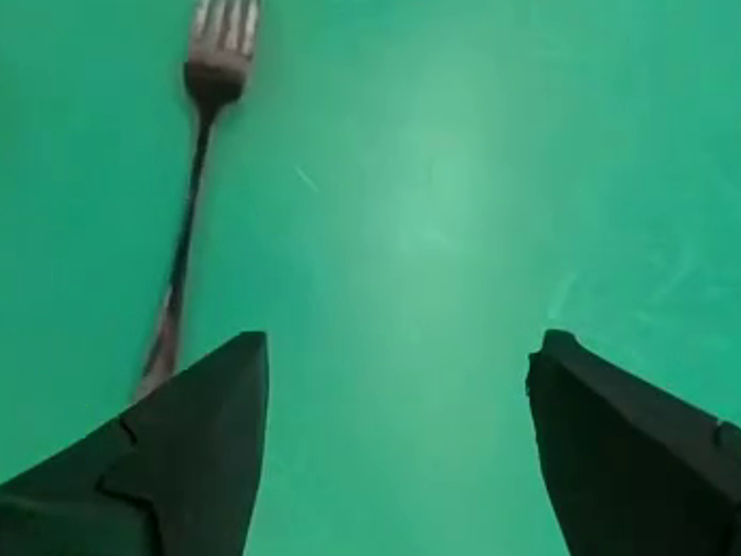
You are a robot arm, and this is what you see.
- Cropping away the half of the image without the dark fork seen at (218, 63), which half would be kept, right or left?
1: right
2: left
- 2
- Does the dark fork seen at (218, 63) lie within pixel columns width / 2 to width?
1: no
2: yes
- 1
